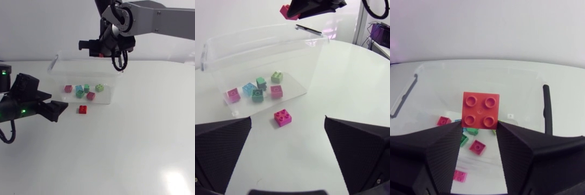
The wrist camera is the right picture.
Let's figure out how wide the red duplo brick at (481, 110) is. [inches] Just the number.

1.2

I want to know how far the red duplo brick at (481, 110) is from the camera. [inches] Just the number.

4.0

